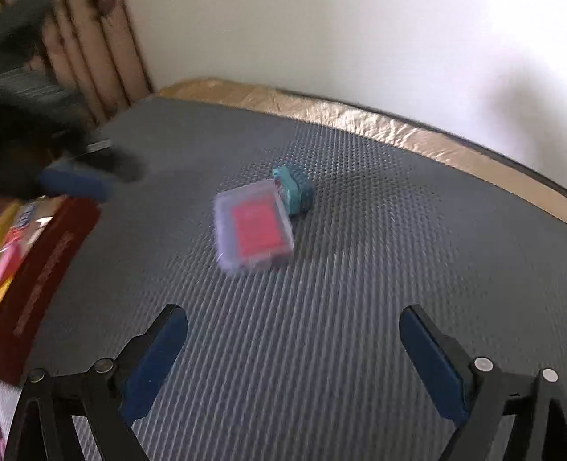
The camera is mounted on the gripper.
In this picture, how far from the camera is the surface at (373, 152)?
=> roughly 0.288 meters
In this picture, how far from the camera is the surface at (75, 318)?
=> roughly 0.191 meters
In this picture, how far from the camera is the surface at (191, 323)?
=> roughly 0.180 meters
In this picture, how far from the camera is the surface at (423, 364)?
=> roughly 0.080 meters
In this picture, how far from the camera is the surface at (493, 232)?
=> roughly 0.187 meters
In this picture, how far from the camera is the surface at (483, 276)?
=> roughly 0.164 meters
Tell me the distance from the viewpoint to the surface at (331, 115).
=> roughly 0.361 meters
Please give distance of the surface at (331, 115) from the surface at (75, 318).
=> roughly 0.396 meters
